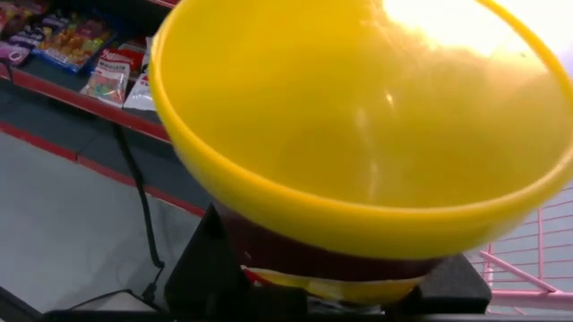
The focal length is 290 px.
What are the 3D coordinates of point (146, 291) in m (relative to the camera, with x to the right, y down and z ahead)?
(-0.491, 0.455, 1.047)

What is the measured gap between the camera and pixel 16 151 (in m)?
1.251

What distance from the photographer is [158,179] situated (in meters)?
1.114

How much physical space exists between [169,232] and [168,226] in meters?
0.022

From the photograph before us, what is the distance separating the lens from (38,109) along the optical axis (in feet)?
4.025

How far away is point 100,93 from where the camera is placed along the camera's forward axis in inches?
30.67

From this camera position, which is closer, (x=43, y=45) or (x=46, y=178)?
(x=43, y=45)

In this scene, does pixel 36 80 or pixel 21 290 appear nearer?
pixel 36 80

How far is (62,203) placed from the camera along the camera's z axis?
116.9 centimetres

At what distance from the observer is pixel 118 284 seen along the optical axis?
1.056 m

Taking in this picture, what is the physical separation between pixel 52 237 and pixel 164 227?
0.413m

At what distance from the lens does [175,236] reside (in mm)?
1133

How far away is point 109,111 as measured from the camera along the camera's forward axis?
77.9 cm

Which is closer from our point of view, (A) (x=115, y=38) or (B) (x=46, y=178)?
(A) (x=115, y=38)

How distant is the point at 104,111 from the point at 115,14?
342mm

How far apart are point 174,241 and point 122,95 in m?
0.593

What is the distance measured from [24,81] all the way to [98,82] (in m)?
0.237

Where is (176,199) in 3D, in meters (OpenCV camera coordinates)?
(-0.399, 0.137, 1.090)

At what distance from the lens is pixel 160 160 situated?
114.7 cm

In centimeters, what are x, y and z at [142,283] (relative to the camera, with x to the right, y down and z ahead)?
(-51.1, 43.5, 106.0)

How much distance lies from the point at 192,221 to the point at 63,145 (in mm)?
594
